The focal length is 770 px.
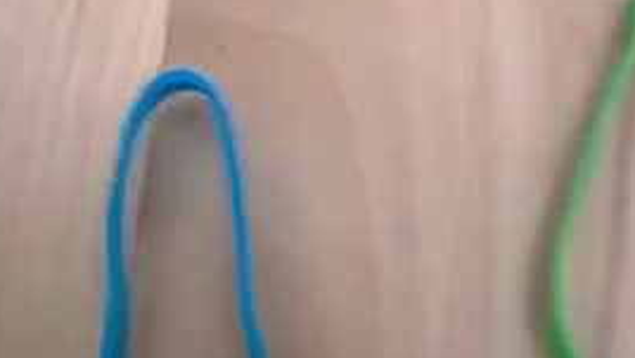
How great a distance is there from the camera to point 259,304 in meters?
0.106

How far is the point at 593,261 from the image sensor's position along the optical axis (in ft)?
0.357

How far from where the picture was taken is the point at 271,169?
0.110 metres

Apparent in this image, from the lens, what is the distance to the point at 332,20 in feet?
0.375

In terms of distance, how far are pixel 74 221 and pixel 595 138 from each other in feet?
0.236

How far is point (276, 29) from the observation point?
0.373 ft

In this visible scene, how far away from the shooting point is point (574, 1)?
11.6 centimetres

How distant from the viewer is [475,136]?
0.367 ft

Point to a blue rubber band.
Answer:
(145, 243)

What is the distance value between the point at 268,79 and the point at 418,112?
0.070 ft

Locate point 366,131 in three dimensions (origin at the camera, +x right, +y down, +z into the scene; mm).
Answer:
(6, -6, 111)

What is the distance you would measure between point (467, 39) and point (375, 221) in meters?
0.029

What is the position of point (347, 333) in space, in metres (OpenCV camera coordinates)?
(0.004, 0.021, 0.106)

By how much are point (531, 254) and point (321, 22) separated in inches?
1.71

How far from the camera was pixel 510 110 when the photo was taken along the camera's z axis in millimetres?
113
